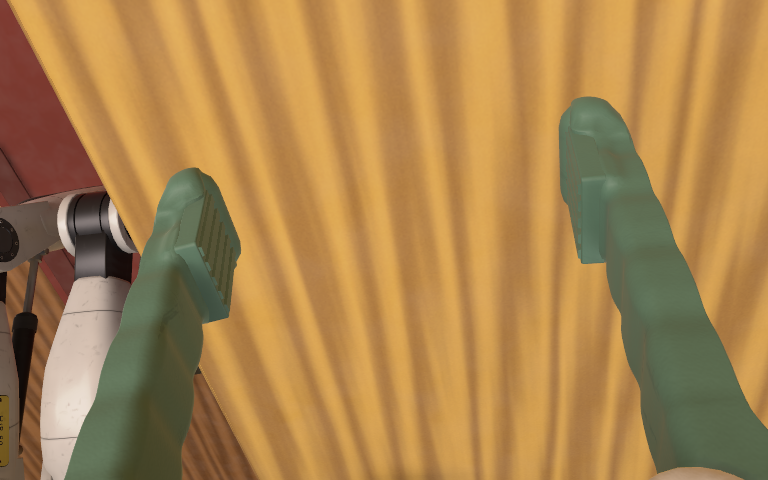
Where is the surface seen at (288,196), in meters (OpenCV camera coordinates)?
(-0.065, -0.030, 0.393)

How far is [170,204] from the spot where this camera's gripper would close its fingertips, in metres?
0.06

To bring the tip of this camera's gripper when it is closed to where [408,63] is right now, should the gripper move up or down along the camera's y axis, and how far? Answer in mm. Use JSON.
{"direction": "up", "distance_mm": 88}

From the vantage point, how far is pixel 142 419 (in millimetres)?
102

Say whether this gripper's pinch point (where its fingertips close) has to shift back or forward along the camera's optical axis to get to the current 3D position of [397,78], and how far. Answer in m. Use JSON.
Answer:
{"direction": "forward", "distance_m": 0.172}

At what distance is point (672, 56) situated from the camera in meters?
0.34

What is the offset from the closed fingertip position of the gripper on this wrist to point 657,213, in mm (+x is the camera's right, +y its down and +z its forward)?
(55, 12, -57)

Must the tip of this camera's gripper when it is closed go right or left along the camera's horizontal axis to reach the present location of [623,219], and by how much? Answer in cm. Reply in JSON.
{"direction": "right", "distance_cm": 4.8}

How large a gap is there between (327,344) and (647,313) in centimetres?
38.8

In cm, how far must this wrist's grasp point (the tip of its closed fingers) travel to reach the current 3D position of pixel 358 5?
18.8

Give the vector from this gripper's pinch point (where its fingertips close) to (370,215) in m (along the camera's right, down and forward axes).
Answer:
(-0.011, 0.000, 0.225)

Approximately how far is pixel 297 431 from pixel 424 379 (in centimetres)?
13.3

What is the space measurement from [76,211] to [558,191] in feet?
2.20

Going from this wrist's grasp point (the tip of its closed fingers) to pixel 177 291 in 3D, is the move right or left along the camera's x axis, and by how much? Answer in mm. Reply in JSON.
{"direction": "left", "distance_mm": 50}

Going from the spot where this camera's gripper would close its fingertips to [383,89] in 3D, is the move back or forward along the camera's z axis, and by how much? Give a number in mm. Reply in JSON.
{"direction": "forward", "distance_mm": 176}

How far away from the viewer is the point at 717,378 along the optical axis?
8.4cm

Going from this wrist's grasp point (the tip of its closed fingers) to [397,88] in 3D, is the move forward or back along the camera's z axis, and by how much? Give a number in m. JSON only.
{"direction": "forward", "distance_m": 0.175}

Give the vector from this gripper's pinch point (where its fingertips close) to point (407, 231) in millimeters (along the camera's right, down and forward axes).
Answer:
(15, 11, 233)

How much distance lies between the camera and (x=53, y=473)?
703 millimetres

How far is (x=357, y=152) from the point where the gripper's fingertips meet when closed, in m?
0.20
